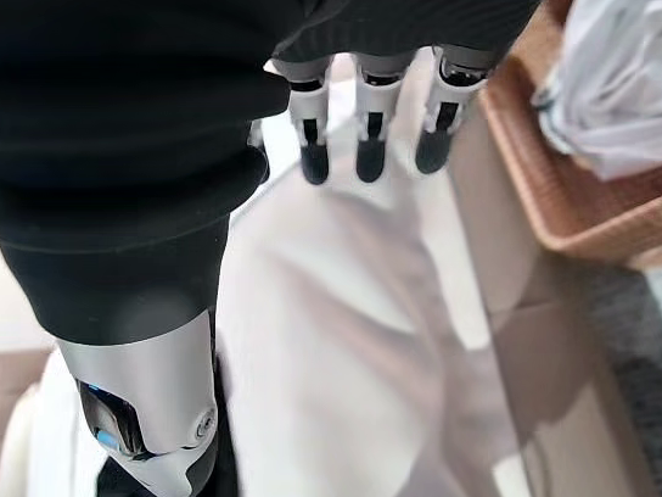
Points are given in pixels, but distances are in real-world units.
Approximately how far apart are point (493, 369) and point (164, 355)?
358 mm

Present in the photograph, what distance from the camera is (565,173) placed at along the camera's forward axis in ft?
1.413

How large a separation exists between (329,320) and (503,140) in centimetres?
24.3

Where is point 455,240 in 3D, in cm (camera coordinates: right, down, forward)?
(12.8, -0.7, 40.0)

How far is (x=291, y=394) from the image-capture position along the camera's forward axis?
0.308m

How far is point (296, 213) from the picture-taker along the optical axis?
1.193 ft

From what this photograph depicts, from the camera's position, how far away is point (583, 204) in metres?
0.422

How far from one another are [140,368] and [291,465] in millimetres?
279

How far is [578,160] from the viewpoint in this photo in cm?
43.2

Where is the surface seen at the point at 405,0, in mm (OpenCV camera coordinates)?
(15, -50, 82)

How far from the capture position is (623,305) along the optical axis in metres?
0.485

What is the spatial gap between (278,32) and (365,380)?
0.963ft

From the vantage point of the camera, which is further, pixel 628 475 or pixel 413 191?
pixel 413 191

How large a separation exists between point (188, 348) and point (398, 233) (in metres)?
0.348

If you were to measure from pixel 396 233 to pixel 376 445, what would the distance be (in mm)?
200

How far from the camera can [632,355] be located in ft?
1.545

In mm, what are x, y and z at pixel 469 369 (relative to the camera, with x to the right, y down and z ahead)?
(130, 115, 359)

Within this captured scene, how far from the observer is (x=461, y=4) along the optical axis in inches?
3.34

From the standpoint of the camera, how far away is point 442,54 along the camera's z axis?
12.8 cm
